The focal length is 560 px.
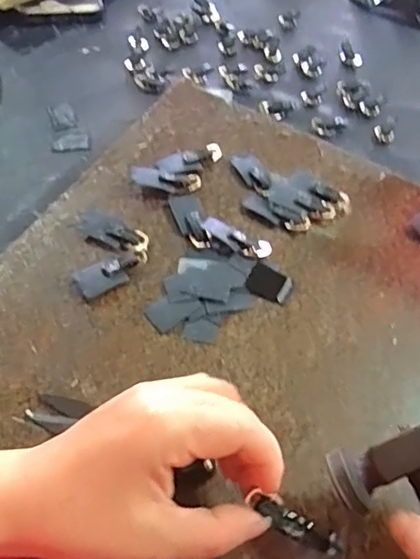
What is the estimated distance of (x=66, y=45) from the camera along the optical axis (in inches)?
19.58

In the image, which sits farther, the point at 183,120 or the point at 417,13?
the point at 417,13

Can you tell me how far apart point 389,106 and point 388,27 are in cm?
15.0

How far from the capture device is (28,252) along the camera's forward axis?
353mm

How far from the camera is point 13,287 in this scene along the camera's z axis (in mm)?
335

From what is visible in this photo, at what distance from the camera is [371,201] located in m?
0.380

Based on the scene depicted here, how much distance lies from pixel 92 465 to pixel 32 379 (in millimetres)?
114

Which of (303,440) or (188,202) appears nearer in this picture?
(303,440)

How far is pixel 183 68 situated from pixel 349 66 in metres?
0.148

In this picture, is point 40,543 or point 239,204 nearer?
point 40,543

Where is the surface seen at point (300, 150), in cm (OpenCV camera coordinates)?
(6.6, -9.3, 40.3)

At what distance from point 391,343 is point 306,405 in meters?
0.066

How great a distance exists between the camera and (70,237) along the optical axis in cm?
36.0

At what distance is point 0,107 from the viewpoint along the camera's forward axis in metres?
0.449

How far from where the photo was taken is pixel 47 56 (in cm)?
48.6

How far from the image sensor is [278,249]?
354 millimetres

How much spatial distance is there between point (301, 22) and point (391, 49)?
3.56 inches

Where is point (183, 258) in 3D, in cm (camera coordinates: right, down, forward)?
(-1.6, -1.3, 34.5)

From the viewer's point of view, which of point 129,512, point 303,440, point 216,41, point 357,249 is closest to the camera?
point 129,512

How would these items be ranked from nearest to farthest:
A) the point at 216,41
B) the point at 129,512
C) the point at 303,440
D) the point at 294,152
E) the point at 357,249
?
the point at 129,512 → the point at 303,440 → the point at 357,249 → the point at 294,152 → the point at 216,41

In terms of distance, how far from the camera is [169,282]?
334mm

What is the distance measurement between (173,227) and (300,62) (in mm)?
223

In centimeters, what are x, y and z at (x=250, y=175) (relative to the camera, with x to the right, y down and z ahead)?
(2.8, -7.1, 38.1)
